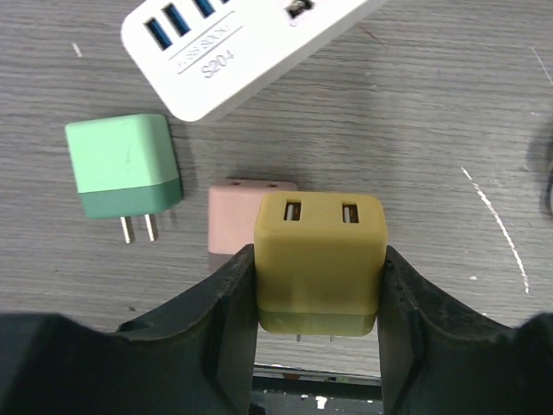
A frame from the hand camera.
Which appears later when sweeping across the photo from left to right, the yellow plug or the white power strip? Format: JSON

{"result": "the yellow plug"}

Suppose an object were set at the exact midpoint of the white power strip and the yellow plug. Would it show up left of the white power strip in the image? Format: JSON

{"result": "no"}

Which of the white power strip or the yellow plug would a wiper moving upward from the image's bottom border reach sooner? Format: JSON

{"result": "the yellow plug"}

